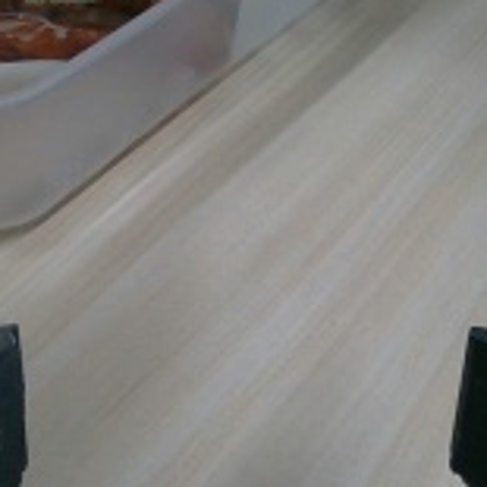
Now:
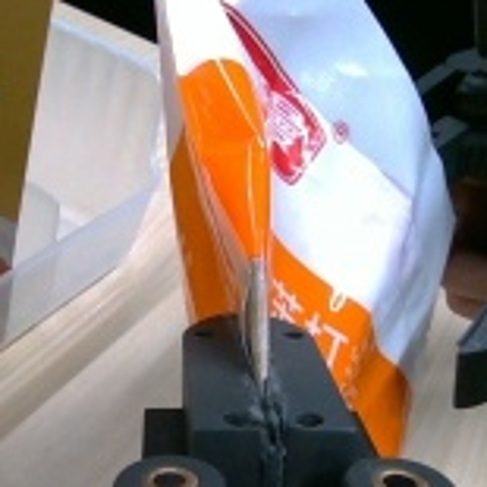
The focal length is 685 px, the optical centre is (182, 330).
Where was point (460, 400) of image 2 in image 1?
moved
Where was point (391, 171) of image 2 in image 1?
out of view
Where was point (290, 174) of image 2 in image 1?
out of view
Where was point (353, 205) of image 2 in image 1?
out of view
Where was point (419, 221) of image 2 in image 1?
out of view
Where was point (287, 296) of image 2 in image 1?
out of view
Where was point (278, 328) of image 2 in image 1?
out of view
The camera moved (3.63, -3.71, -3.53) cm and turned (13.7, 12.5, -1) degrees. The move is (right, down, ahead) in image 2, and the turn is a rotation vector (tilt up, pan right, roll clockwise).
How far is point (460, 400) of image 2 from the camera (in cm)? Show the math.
In image 1: it moved, so can't triangulate
Depth ≈ 17.4 cm
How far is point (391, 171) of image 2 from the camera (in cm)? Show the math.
In image 1: out of view, so can't triangulate
Depth ≈ 16.2 cm
